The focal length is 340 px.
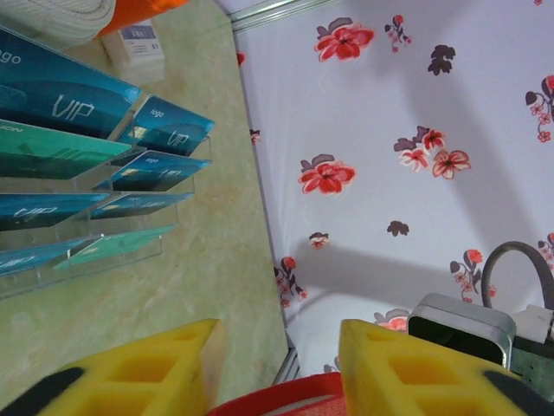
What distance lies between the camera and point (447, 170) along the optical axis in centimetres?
66.0

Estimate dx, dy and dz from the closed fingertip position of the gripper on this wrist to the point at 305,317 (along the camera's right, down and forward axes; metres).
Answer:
(0.062, 0.216, 0.666)

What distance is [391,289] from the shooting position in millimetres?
705

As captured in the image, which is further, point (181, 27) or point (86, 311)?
point (181, 27)

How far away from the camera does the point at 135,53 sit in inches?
13.32

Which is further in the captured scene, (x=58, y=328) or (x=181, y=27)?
(x=181, y=27)

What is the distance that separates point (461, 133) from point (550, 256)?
27.8cm

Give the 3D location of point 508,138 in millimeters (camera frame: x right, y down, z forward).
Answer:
(432, -129, 628)

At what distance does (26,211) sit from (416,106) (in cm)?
66.6

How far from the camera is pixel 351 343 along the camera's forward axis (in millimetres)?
78

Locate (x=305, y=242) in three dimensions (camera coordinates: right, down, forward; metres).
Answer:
(0.063, 0.075, 0.747)

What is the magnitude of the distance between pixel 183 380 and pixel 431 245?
70.0cm

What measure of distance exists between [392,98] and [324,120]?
142 mm

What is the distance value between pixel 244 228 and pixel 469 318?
467 mm

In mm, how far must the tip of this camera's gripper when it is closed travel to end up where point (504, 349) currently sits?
110

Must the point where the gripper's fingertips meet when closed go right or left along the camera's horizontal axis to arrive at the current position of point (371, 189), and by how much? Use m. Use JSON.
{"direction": "right", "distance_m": 0.194}

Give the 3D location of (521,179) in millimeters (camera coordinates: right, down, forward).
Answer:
(456, -52, 628)

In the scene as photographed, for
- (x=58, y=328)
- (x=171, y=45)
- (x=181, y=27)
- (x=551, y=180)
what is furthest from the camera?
(x=551, y=180)

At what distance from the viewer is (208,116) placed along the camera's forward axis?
526 mm

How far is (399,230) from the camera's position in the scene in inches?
27.26

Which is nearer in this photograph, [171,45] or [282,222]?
[171,45]

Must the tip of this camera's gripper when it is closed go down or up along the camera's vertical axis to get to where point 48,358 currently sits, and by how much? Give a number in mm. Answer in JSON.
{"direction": "down", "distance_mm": 74}

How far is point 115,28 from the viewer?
282 mm

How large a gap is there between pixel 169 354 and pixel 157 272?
0.306m

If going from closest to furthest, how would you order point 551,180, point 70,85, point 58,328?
1. point 70,85
2. point 58,328
3. point 551,180

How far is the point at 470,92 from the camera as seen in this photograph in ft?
2.094

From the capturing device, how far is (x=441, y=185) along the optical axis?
2.181 ft
